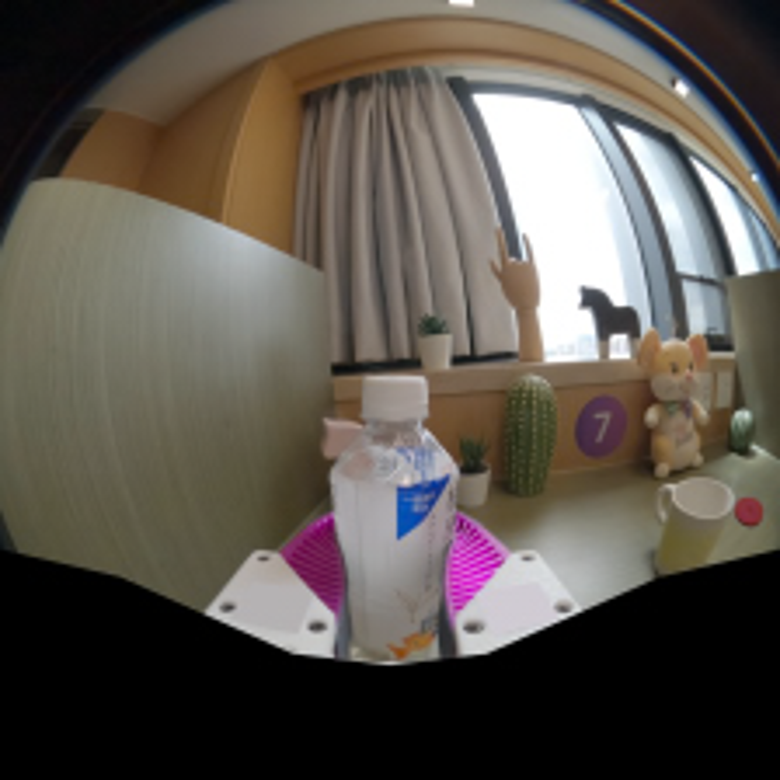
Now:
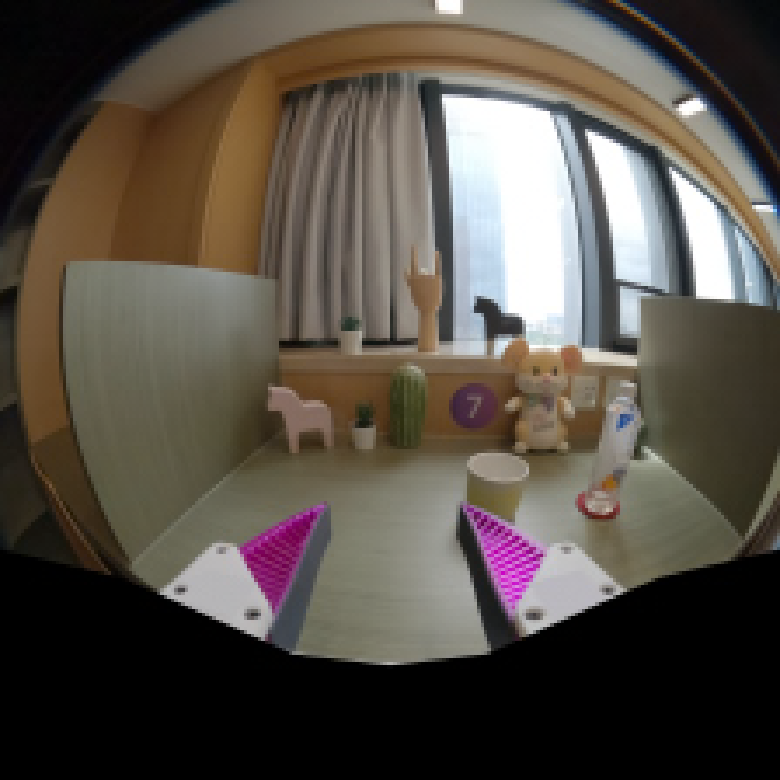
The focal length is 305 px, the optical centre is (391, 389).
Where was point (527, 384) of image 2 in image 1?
[667, 387]
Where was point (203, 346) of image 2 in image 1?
[214, 349]
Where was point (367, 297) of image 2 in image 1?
[436, 304]
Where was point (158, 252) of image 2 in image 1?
hidden
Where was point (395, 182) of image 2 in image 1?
[449, 172]
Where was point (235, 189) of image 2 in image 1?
[260, 186]
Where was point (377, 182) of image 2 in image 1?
[429, 172]
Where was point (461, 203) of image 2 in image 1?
[516, 200]
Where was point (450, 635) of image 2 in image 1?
out of view
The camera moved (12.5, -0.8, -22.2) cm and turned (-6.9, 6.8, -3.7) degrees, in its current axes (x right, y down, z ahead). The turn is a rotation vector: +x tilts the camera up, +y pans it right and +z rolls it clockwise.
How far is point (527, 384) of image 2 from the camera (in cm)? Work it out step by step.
In image 1: (667, 387)
Lens distortion: too large to triangulate
Depth ≈ 61.9 cm
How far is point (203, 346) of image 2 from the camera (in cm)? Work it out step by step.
In image 1: (214, 349)
Lens distortion: too large to triangulate
Depth ≈ 46.1 cm
